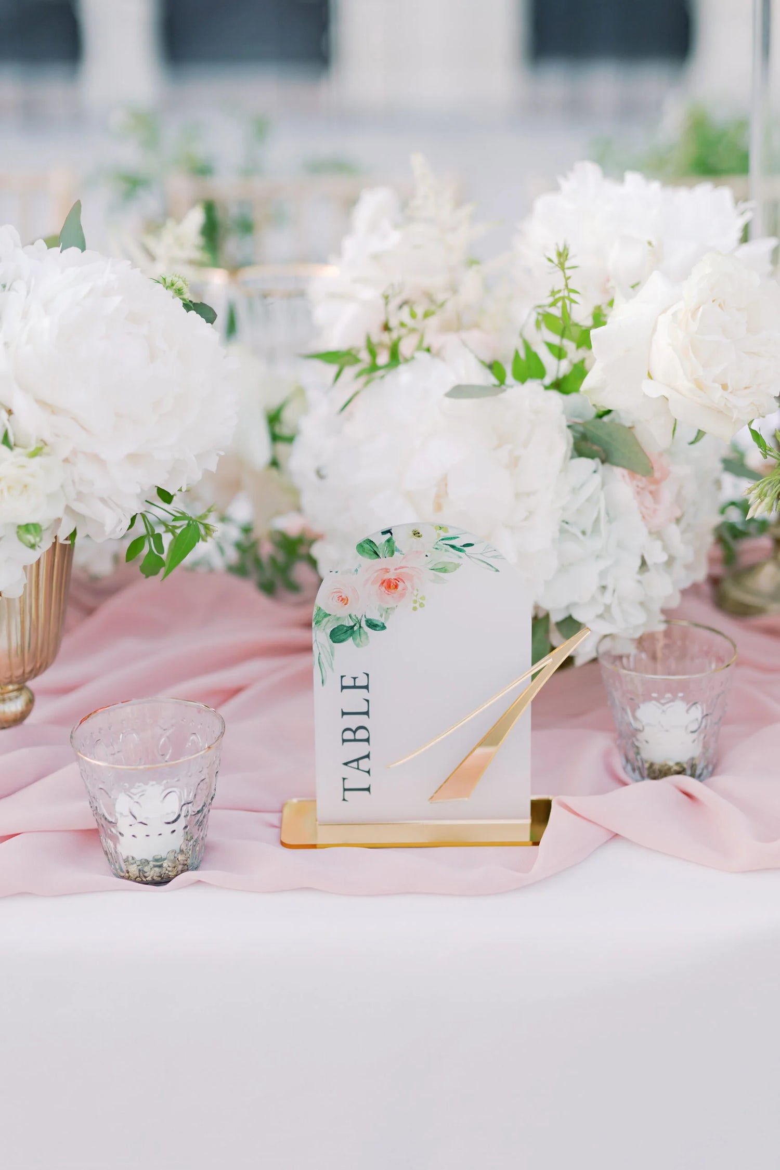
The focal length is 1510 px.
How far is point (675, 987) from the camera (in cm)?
66.6
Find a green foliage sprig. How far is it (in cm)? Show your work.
Position in the image: (384, 345)
Edge pixels: (332, 381), (445, 302)
Apparent span = sqrt((445 - 332)^2 + (381 - 302)^2) = 138 px
Actual span ≈ 8.0 cm
Depth = focal length * actual span / apparent span = 1510 * 8.0 / 138 = 87.5 cm
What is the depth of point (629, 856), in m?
0.718
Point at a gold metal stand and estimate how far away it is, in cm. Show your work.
Position in the image: (411, 830)
Edge pixels: (282, 832), (544, 830)
Apparent span = sqrt((544 - 282)^2 + (832 - 830)^2) = 262 px
Actual span ≈ 12.7 cm
Depth = focal length * actual span / apparent span = 1510 * 12.7 / 262 = 73.2 cm
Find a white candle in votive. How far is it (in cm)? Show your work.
Position in the image: (148, 822)
Edge pixels: (145, 858), (153, 784)
Apparent span = sqrt((153 - 145)^2 + (858 - 784)^2) = 74 px
Actual span ≈ 3.4 cm
Depth = focal length * actual span / apparent span = 1510 * 3.4 / 74 = 69.4 cm
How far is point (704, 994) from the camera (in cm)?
66.7
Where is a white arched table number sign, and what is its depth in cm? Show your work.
Position in the image: (422, 698)
Edge pixels: (408, 845), (439, 524)
Apparent span = sqrt((439 - 408)^2 + (845 - 524)^2) = 322 px
Actual span ≈ 15.5 cm
Depth = focal length * actual span / apparent span = 1510 * 15.5 / 322 = 72.7 cm
